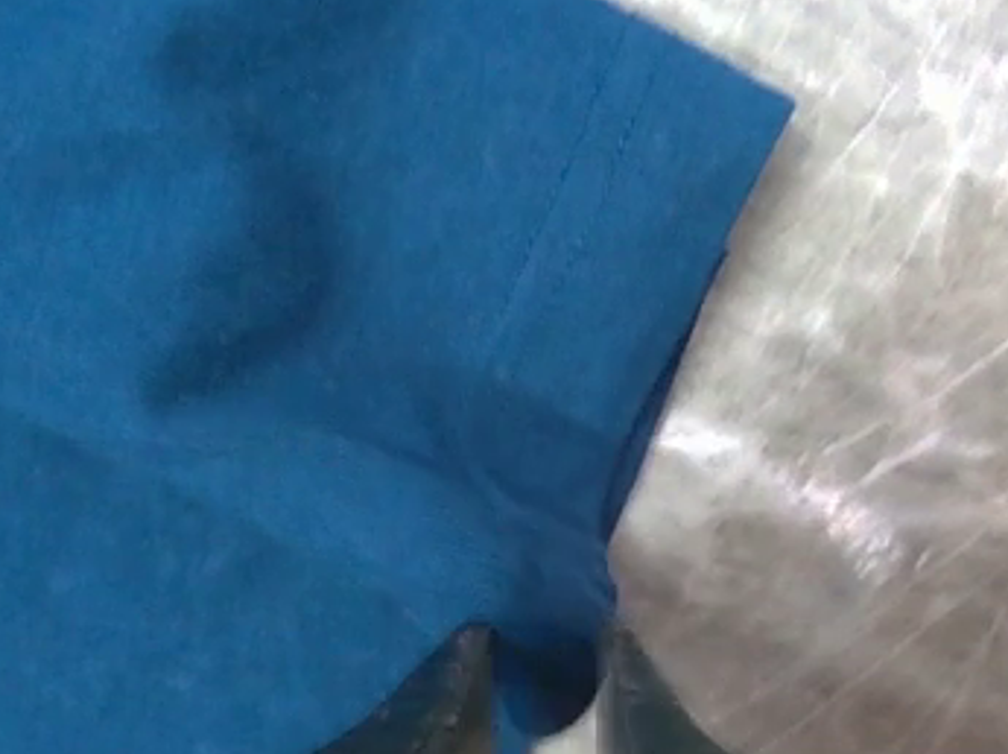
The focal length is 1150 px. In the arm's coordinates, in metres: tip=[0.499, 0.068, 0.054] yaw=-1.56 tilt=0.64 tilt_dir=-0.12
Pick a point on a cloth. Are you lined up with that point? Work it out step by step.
Cloth: at (173, 258)
Spot straight below the gripper: (536, 600)
Gap right in the picture ≈ -0.049 m
Gap up in the picture ≈ 0.050 m
Picture right, in the arm's axes = (cos(yaw), sin(yaw)) = (cos(-1.56), sin(-1.56)) = (0.011, -1.000)
Picture up, in the arm's axes = (-sin(yaw), cos(yaw)) = (1.000, 0.011)
Move = gap right * picture right + gap up * picture up = -0.049 * (0.011, -1.000) + 0.050 * (1.000, 0.011) = (0.049, 0.050) m
New position = tip + move = (0.499, 0.068) + (0.049, 0.050) = (0.548, 0.118) m
Distance to move = sqrt(0.049^2 + 0.050^2) = 0.070 m
Lined up (within 0.02 m)? 0.070 >= 0.02, so no
